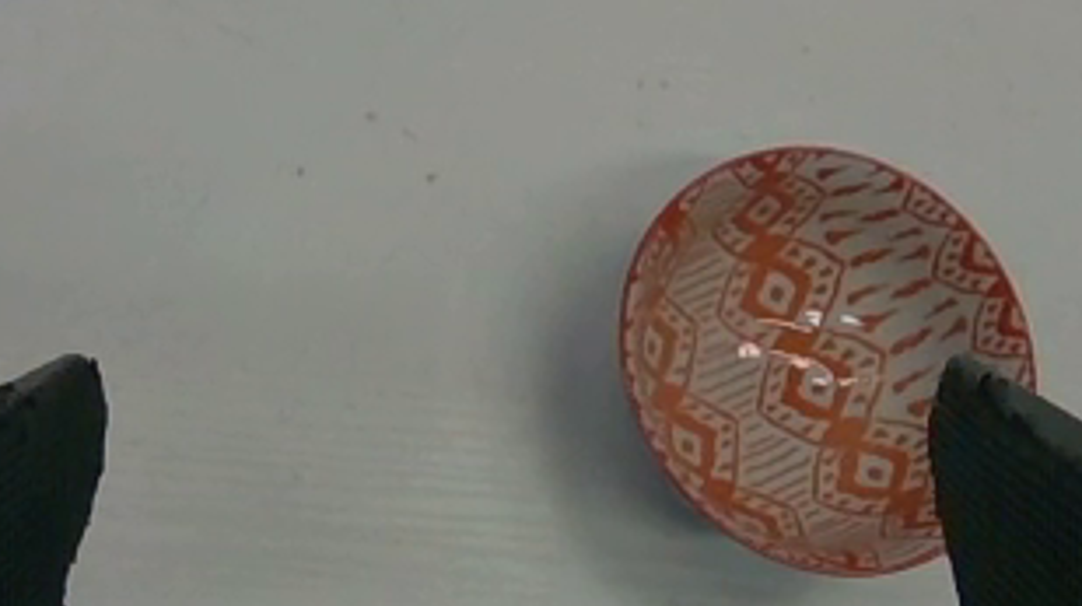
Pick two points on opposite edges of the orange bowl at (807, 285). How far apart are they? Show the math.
True span ≈ 11.1 cm
Edges: (720, 527), (910, 180)
Span in pixels = √((910 − 720)² + (527 − 180)²) = 396 px
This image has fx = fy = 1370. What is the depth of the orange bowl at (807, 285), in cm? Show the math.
Depth = focal length × true span ÷ span in pixels = 1370 × 11.1 ÷ 396 = 38.4 cm
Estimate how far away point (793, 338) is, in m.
0.41
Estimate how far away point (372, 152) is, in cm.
40.9
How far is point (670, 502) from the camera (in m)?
0.39
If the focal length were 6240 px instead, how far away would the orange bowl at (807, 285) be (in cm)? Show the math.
Depth = focal length × true span ÷ span in pixels = 6240 × 11.1 ÷ 396 = 174.9 cm
